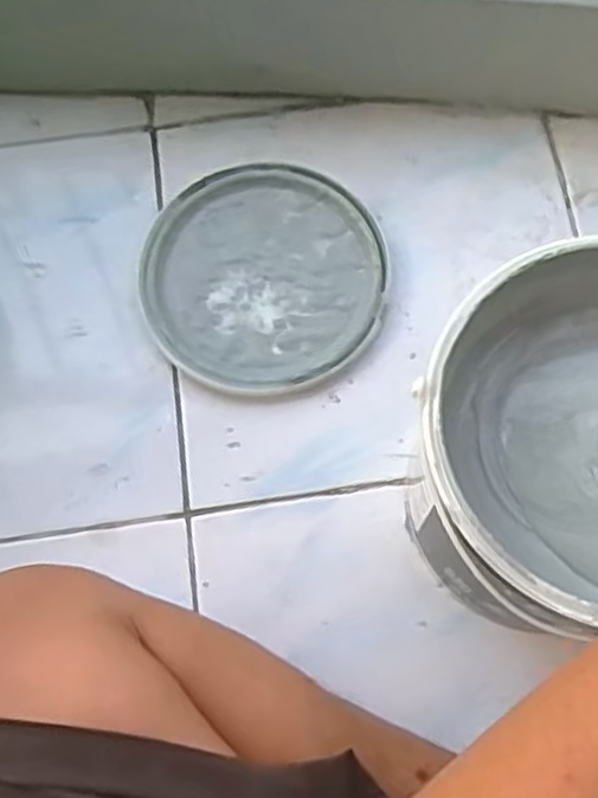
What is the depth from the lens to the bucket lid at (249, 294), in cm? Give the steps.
Opposite edges: (138, 279), (389, 279)
Real size across the view ≈ 17.8 cm
Size in the image = 389 - 138 = 251 px
Focal length ≈ 780 px
Depth = focal length × real size / size in the image = 780 × 17.8 / 251 = 55.3 cm
